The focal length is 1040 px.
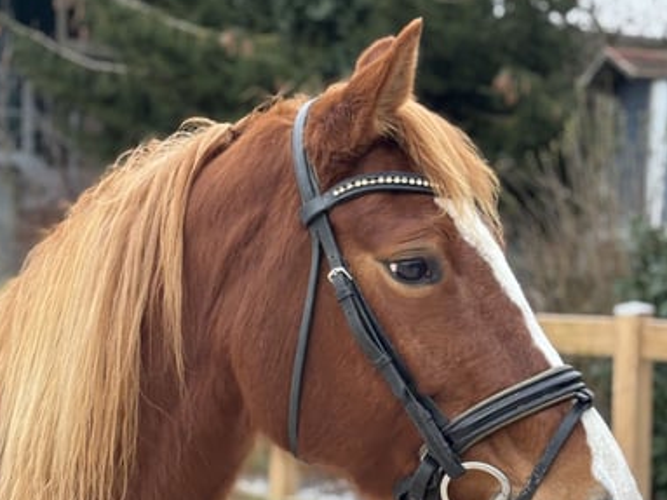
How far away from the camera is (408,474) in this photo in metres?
1.51

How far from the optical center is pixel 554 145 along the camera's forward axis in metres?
7.19

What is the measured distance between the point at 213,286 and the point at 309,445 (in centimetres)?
28

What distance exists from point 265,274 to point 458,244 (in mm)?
292

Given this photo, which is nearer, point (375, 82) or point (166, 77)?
point (375, 82)

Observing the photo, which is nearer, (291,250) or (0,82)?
(291,250)

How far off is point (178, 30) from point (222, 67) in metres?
0.44

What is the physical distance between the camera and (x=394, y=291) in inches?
57.9

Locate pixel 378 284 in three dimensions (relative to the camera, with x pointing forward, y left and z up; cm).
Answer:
(148, -6, -5)

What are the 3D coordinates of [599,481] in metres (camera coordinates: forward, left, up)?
(1.36, -0.35, -0.31)

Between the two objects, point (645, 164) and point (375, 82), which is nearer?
point (375, 82)

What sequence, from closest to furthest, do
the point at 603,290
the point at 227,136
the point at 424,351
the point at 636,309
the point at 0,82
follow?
the point at 424,351
the point at 227,136
the point at 636,309
the point at 603,290
the point at 0,82

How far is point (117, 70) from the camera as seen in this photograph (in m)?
8.12

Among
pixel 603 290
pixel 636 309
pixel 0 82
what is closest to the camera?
pixel 636 309

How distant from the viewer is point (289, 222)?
61.0 inches

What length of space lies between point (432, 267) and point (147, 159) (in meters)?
0.59

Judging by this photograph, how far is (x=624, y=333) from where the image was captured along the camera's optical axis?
4.91 meters

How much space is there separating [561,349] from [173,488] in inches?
163

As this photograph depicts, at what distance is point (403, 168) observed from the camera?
1.55 meters

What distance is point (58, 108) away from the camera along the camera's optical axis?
8902mm

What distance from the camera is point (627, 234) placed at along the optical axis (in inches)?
254

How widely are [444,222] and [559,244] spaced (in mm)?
5644

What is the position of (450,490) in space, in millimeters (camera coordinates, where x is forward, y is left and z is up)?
(1470, -167, -343)
